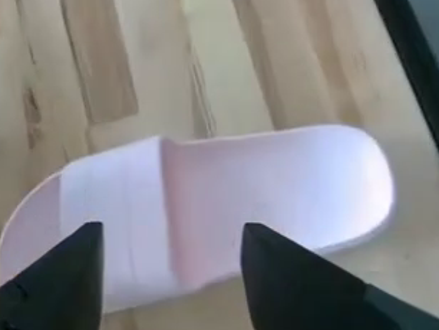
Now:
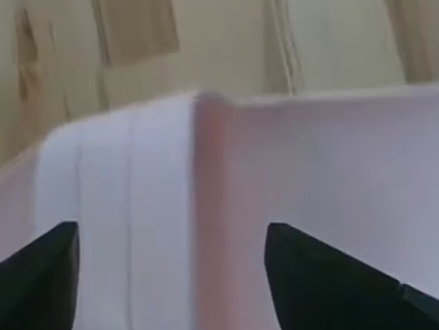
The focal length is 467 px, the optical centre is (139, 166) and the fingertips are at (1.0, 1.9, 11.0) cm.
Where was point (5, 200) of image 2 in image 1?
[31, 213]
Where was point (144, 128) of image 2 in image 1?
[131, 159]
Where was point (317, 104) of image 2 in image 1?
[228, 142]
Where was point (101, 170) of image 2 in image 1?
[105, 187]
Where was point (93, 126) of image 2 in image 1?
[98, 159]
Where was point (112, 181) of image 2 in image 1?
[114, 193]
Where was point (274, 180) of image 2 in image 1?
[207, 187]
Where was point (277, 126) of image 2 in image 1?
[206, 156]
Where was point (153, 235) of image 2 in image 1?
[144, 219]
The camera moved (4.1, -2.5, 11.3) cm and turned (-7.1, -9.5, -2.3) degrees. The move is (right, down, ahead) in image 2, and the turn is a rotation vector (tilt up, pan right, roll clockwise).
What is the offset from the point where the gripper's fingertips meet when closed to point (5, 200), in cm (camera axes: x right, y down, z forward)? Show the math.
Match in image 1: (31, 213)
Lens distortion: small
With the camera's turn undone = (31, 213) rotated by (7.1, 9.5, 2.3) degrees = (110, 152)
Disparity in x = 110 - 5 = 105 px
Pixels from centre = 110 - 139 = -29 px
Depth = (focal length · move right - pixels from centre · move ahead) / disparity = (467 · 4.1 - (-29) · 11.3) / 105 = (1914.7 - (-327.7)) / 105 = 2242.4 / 105 = 21.4 cm
Right of the camera = (x - centre x) · depth / focal length = (5 - 139) · 21.4 / 467 = -6.1 cm
Down from the camera = (y - centre y) · depth / focal length = (200 - 166) · 21.4 / 467 = 1.6 cm
From the fingertips = (right, down, depth) - fingertips = (-6.1, 1.6, 21.4) - (1.0, 1.9, 11.0) = (-7.1, -0.3, 10.4) cm
Is that point where the fingertips would close? no
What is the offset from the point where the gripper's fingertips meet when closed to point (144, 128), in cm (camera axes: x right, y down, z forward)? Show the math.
Match in image 1: (131, 159)
Lens distortion: small
With the camera's turn undone = (131, 159) rotated by (7.1, 9.5, 2.3) degrees = (211, 101)
Disparity in x = 211 - 144 = 67 px
Pixels from centre = 211 - 139 = 72 px
Depth = (focal length · move right - pixels from centre · move ahead) / disparity = (467 · 4.1 - 72 · 11.3) / 67 = (1914.7 - 813.6) / 67 = 1101.1 / 67 = 16.4 cm
Right of the camera = (x - centre x) · depth / focal length = (144 - 139) · 16.4 / 467 = 0.2 cm
Down from the camera = (y - centre y) · depth / focal length = (128 - 166) · 16.4 / 467 = -1.3 cm
From the fingertips = (right, down, depth) - fingertips = (0.2, -1.3, 16.4) - (1.0, 1.9, 11.0) = (-0.8, -3.2, 5.4) cm
Is that point where the fingertips would close? no
